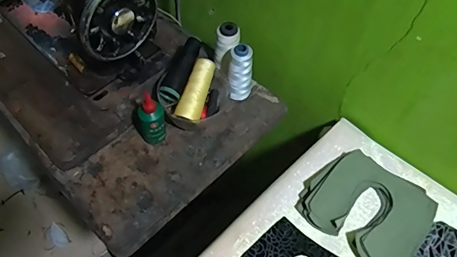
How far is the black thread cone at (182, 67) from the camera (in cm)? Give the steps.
Opposite edges: (196, 38), (163, 105)
Real size ≈ 12.8 cm
Size in the image = √((196 − 163)² + (105 − 38)²) = 75 px
Focal length ≈ 390 px
Depth = focal length × real size ÷ size in the image = 390 × 12.8 ÷ 75 = 66.6 cm
